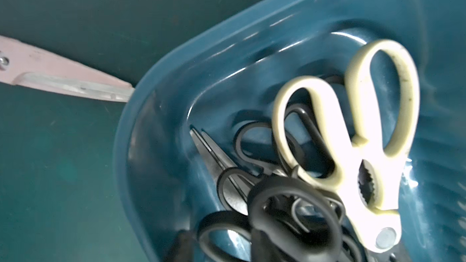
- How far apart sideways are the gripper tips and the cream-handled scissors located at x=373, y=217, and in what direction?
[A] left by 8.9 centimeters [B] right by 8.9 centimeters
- B
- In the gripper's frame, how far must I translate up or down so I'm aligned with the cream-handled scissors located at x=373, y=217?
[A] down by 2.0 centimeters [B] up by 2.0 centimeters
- A
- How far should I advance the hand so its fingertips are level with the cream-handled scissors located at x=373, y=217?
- 3.1 centimeters.
